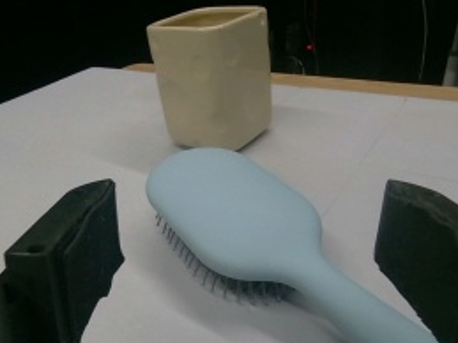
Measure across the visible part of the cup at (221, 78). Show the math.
True size ≈ 9.6 cm
Edges: (157, 82), (270, 75)
Size in pixels = √((270 − 157)² + (82 − 75)²) = 113 px
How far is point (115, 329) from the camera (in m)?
0.196
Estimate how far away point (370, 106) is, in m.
0.386
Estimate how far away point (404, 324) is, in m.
0.144
